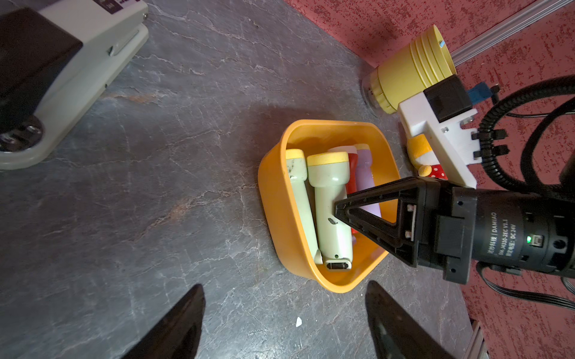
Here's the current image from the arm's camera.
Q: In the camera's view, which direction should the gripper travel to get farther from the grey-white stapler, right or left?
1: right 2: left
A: 1
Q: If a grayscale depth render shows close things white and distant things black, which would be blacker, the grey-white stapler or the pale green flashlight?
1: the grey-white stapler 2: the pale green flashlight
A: 2
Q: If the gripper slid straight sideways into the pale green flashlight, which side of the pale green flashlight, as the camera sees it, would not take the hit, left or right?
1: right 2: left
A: 1
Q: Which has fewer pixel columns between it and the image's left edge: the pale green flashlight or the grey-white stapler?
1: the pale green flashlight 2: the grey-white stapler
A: 2
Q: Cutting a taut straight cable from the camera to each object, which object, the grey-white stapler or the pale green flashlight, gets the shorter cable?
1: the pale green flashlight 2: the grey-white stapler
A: 2
